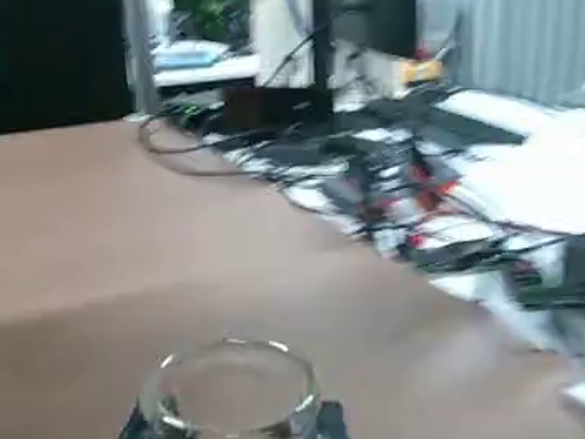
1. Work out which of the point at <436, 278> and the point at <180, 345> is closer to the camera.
point at <180, 345>
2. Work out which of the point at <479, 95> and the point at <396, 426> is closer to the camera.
point at <396, 426>
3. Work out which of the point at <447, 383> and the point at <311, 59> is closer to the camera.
point at <447, 383>
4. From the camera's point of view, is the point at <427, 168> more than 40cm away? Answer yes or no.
yes
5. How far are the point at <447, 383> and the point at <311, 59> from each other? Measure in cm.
91.5
